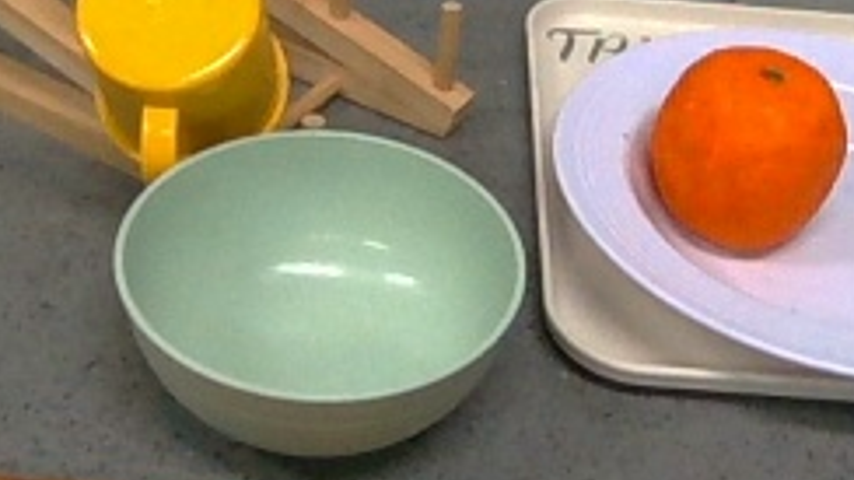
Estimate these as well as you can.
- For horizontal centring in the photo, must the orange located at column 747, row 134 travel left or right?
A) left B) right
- A
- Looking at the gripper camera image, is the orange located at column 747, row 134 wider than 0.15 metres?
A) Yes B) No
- B
